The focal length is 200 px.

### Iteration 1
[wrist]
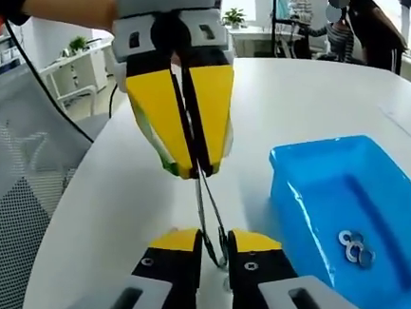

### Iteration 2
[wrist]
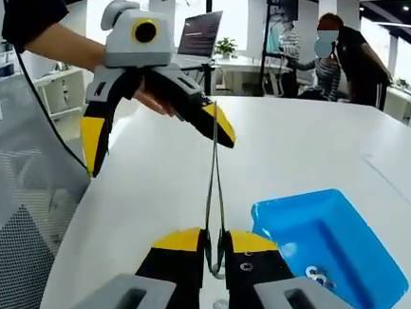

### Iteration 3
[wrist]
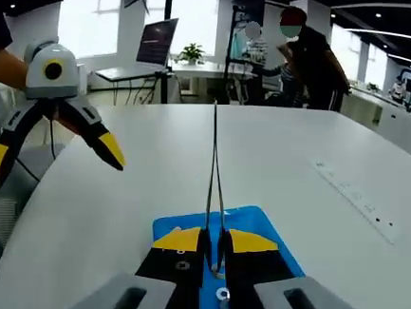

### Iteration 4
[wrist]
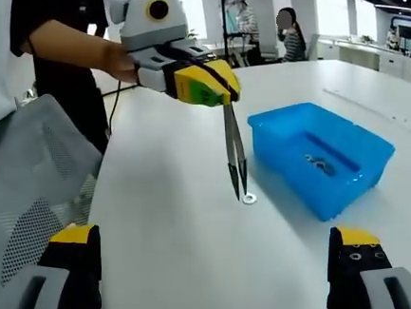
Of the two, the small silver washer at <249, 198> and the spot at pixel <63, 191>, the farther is the spot at pixel <63, 191>.
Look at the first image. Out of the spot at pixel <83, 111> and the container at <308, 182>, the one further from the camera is the spot at pixel <83, 111>.
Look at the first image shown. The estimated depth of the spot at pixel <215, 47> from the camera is one hundred millimetres.
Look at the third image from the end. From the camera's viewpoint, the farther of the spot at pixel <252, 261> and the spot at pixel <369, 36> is the spot at pixel <369, 36>.
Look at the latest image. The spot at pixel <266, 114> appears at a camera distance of two hundred seventy millimetres.
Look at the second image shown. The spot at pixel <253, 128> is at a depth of four hundred ninety-nine millimetres.
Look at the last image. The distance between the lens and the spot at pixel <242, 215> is one hundred ninety-six millimetres.
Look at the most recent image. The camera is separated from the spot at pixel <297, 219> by one hundred seventy-six millimetres.
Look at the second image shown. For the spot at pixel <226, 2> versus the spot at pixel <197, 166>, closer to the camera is the spot at pixel <197, 166>.
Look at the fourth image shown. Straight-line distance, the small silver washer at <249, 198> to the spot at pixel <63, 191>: two hundred sixty-nine millimetres.
